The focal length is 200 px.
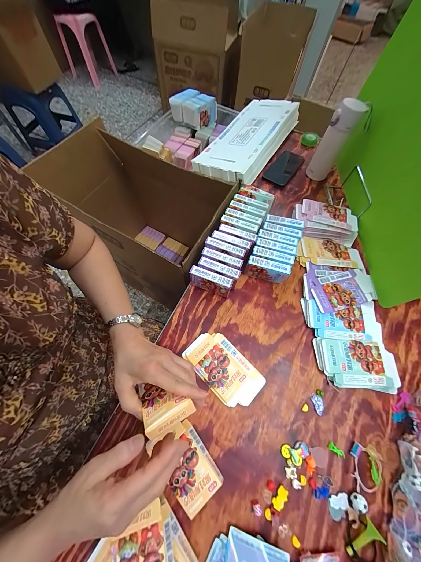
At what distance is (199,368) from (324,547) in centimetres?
32.3

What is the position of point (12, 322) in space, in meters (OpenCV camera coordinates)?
(-0.190, 0.040, 0.190)

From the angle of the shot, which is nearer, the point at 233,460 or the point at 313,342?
the point at 233,460

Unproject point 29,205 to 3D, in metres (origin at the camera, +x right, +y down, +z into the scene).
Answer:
(-0.198, -0.082, 0.217)

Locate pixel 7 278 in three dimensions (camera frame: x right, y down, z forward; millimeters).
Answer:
(-197, -2, 192)

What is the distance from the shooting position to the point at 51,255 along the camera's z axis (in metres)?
0.261

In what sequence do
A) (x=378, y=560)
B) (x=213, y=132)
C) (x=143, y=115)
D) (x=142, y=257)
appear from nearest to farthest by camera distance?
(x=378, y=560)
(x=142, y=257)
(x=213, y=132)
(x=143, y=115)

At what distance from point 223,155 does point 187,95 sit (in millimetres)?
405

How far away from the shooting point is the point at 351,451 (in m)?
0.355

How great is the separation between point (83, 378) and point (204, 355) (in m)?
0.214

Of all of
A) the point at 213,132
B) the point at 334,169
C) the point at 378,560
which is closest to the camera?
the point at 378,560

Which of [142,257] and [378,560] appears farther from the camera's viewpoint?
[142,257]

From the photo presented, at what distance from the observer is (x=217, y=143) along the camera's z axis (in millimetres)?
683

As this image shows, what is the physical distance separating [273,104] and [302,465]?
104.7 cm

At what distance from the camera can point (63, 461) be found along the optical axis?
0.349 m

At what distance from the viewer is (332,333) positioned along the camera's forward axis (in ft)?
1.412

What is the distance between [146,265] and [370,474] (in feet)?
2.232

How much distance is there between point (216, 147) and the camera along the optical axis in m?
0.666

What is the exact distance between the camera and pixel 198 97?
0.787 m

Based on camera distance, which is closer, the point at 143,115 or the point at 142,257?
the point at 142,257

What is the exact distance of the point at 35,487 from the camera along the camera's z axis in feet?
1.093

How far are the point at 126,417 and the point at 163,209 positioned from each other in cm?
88.1

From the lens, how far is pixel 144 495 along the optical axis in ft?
0.694
